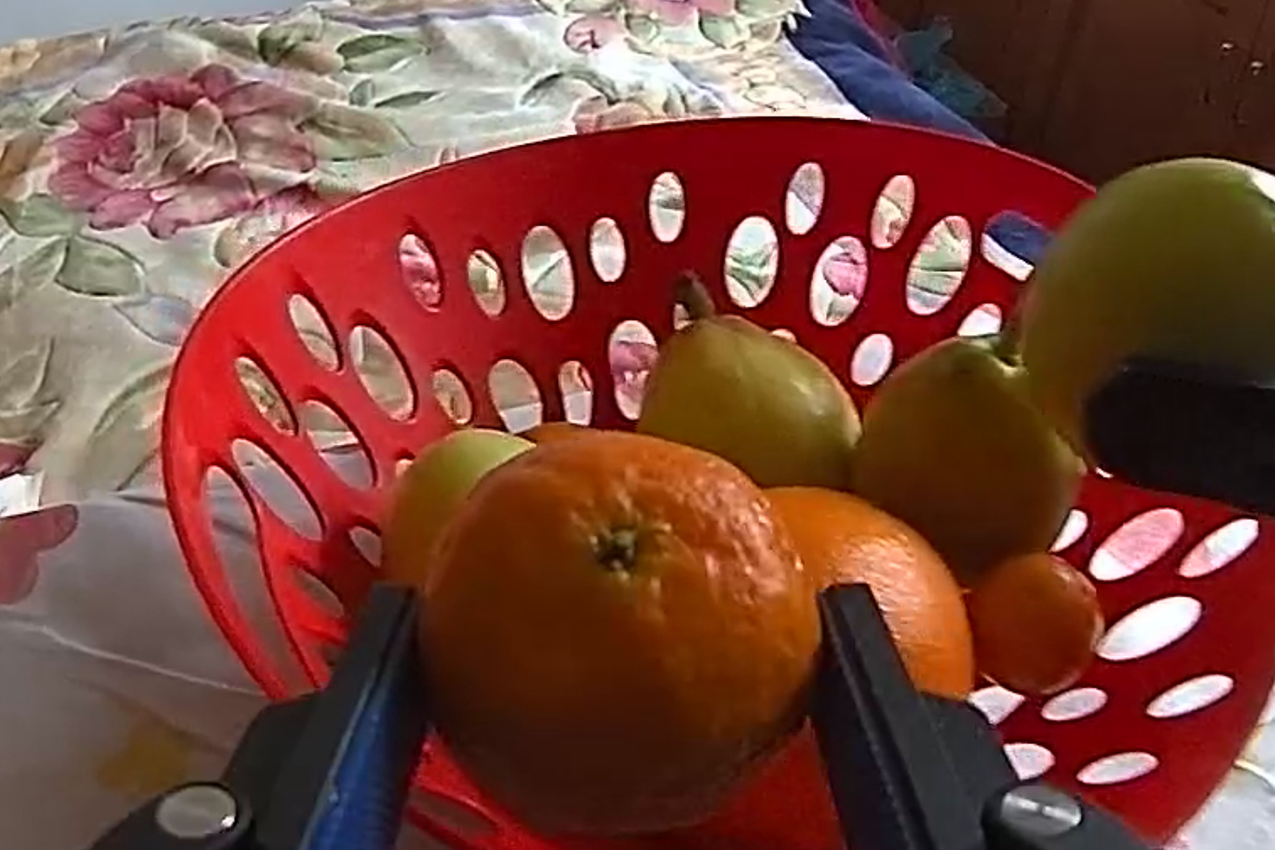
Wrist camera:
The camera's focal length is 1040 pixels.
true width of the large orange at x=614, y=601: 0.042 m
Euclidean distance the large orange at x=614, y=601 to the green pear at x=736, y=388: 0.166 m
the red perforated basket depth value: 0.294 m
